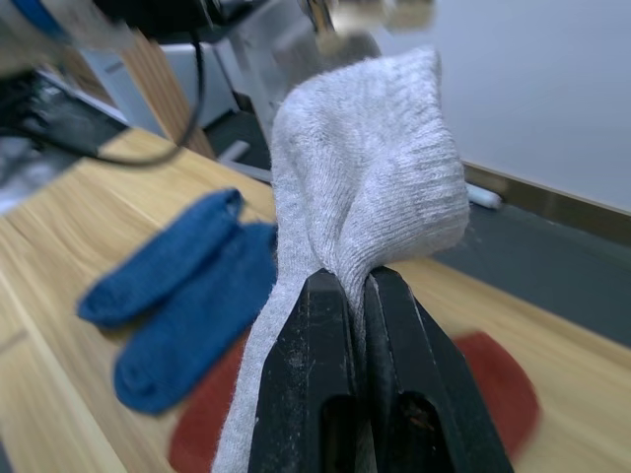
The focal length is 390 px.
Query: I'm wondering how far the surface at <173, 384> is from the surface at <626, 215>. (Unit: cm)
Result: Best guess: 103.6cm.
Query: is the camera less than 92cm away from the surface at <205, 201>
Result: Yes
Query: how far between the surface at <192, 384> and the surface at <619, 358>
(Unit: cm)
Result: Roughly 25.6cm.
